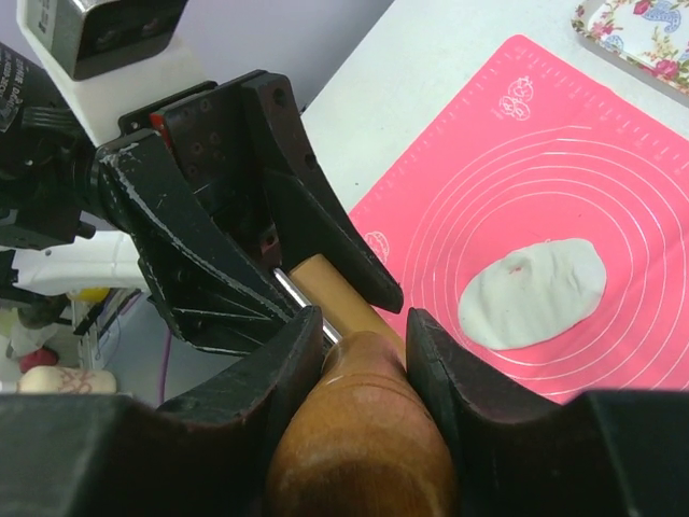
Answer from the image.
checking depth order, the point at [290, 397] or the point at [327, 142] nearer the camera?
The point at [290, 397].
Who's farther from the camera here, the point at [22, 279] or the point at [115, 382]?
The point at [115, 382].
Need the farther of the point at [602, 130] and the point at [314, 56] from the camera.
The point at [314, 56].
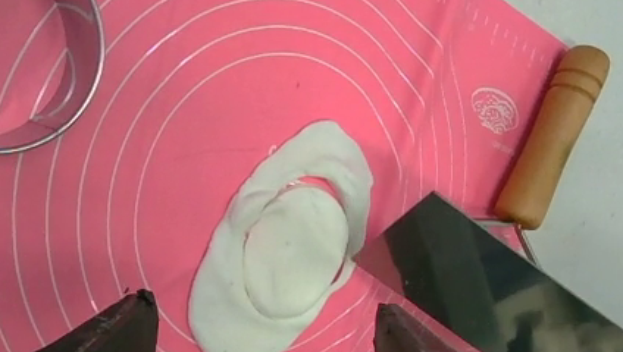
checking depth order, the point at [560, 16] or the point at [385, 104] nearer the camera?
The point at [385, 104].
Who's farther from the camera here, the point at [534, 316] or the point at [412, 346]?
The point at [534, 316].
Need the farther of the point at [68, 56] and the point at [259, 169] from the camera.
The point at [259, 169].
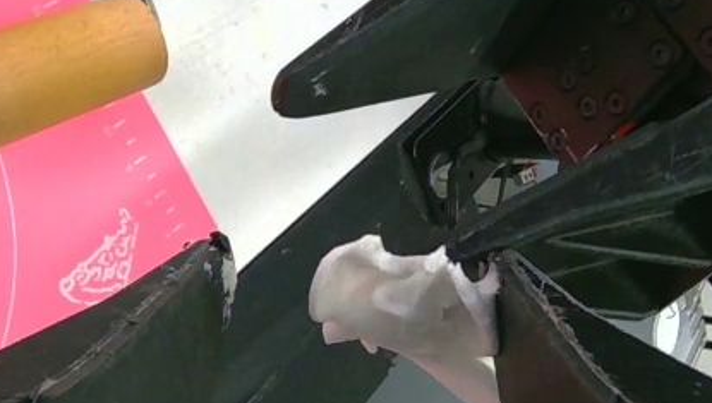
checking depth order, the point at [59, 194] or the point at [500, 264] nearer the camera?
The point at [500, 264].
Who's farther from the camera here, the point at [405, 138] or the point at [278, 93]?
The point at [405, 138].
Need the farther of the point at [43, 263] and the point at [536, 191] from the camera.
The point at [43, 263].
